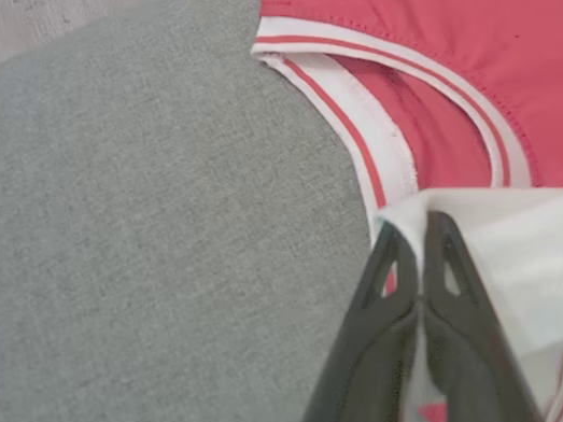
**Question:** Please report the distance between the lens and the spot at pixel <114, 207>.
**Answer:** 23.2 centimetres

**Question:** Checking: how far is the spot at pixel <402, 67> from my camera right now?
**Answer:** 20.9 centimetres

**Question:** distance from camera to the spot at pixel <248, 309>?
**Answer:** 19.5 centimetres

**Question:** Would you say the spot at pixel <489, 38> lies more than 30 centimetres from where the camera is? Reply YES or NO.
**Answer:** NO

